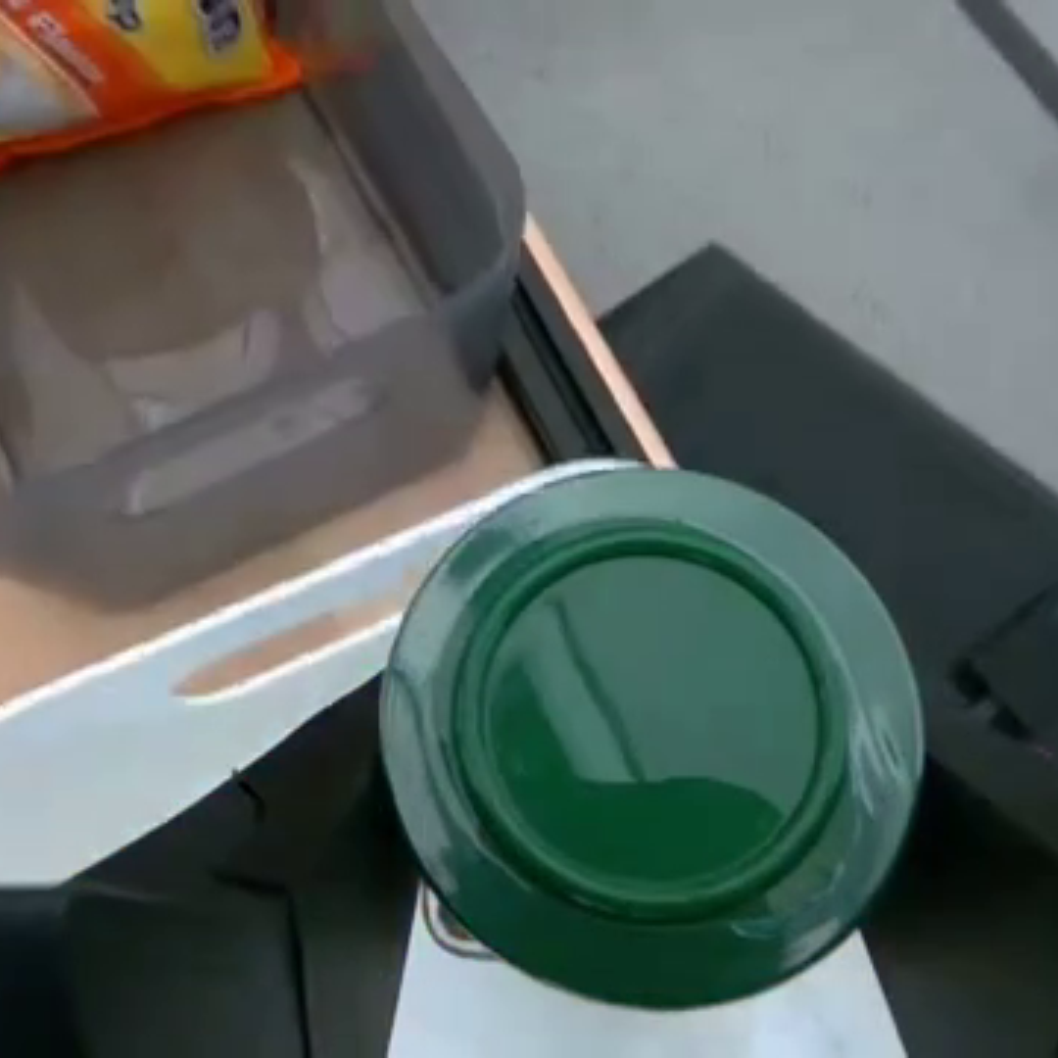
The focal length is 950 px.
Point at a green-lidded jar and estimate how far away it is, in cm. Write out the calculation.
Location: (650, 745)
Edge pixels: (589, 480), (719, 1002)
Size in the image = √((719 − 589)² + (1002 − 480)²) = 538 px
True size ≈ 4.3 cm
Depth = focal length × true size ÷ size in the image = 950 × 4.3 ÷ 538 = 7.6 cm
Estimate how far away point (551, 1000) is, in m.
0.20
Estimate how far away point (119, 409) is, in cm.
25.5
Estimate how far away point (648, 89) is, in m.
1.41
